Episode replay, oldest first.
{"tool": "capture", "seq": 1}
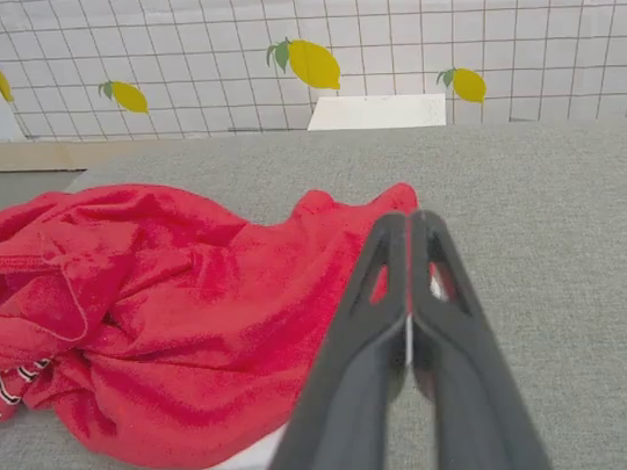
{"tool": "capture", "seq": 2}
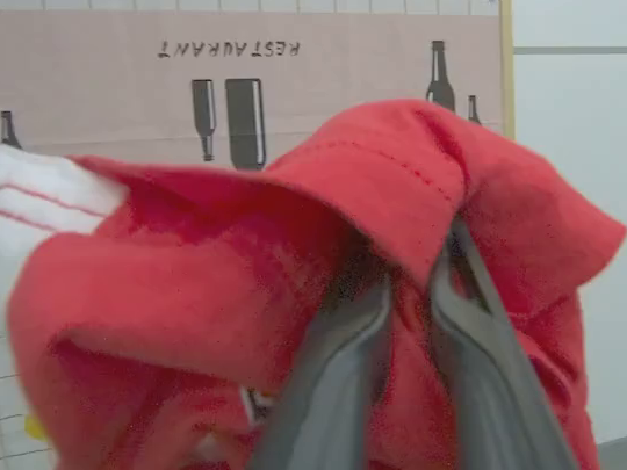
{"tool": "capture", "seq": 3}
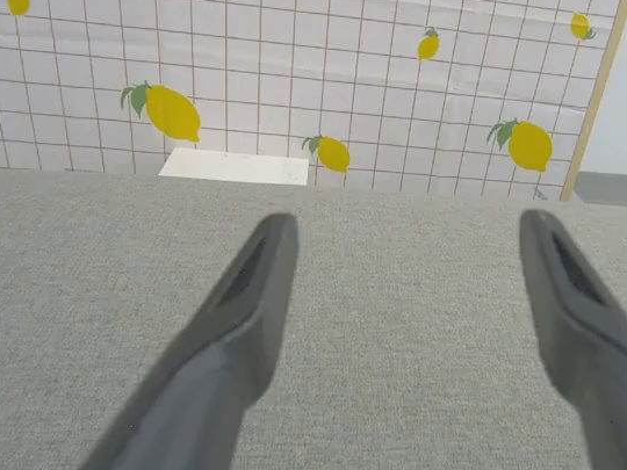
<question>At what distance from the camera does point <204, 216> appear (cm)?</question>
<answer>40.0 centimeters</answer>
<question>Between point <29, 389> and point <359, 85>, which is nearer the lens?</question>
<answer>point <29, 389></answer>
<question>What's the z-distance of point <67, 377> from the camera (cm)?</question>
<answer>27.6 centimeters</answer>
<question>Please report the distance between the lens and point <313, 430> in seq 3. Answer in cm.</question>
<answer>25.2 centimeters</answer>
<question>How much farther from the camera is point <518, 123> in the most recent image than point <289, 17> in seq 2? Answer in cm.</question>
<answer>17.5 centimeters</answer>
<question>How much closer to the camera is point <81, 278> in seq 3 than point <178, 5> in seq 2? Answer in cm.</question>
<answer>38.3 centimeters</answer>
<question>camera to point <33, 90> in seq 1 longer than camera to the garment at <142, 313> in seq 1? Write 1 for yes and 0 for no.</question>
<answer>1</answer>
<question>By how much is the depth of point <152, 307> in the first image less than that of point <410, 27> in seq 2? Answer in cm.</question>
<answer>47.5 centimeters</answer>
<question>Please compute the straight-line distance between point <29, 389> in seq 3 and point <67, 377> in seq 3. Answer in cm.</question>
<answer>1.5 centimeters</answer>
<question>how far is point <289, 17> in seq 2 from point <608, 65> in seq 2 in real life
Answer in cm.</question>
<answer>63.6 centimeters</answer>
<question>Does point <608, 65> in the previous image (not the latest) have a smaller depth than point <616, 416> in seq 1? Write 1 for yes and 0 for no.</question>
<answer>0</answer>
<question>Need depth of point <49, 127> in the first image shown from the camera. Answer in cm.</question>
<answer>112.9 centimeters</answer>
